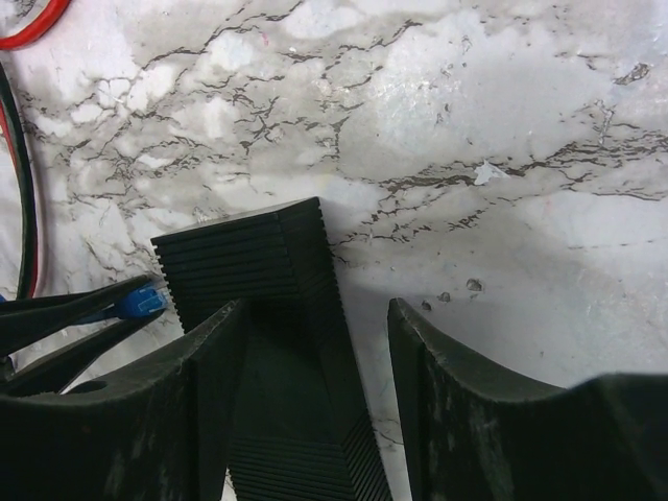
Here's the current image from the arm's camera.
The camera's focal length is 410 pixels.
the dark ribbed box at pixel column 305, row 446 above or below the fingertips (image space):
below
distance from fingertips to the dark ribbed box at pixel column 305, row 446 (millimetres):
56
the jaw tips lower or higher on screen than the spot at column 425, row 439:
higher
